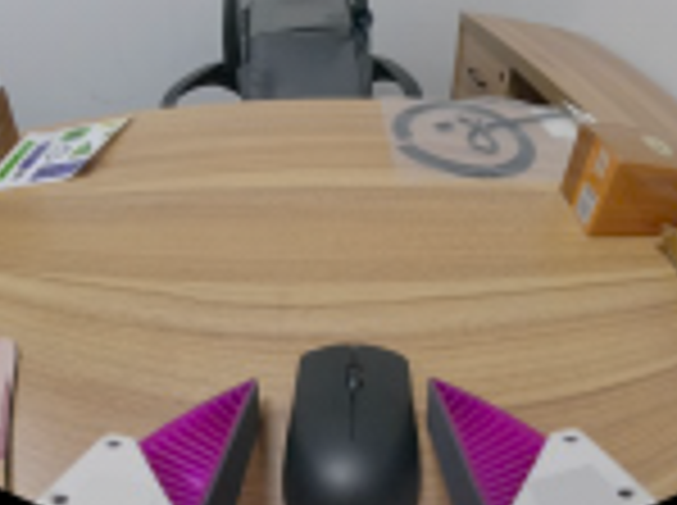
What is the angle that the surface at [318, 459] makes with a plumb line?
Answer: 76 deg
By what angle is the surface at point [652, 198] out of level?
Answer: 86 deg
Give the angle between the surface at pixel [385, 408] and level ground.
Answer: 15 deg
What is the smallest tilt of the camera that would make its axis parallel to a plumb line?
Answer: 45 deg
